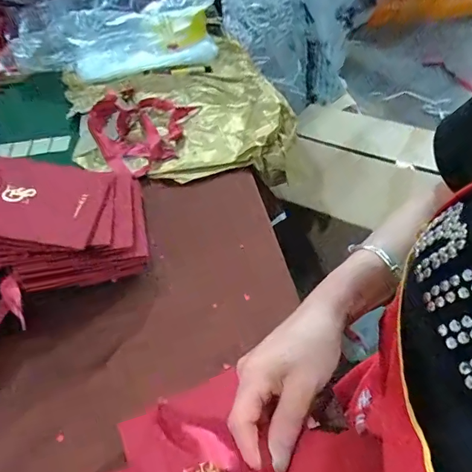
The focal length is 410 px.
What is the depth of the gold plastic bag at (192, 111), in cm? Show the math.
Edge pixels: (67, 113), (295, 120)
Actual size ~ 38.0 cm
Apparent size = sqrt((295 - 67)**2 + (120 - 113)**2) = 228 px
Distance from the camera = focal length * actual size / apparent size = 410 * 38.0 / 228 = 68.3 cm
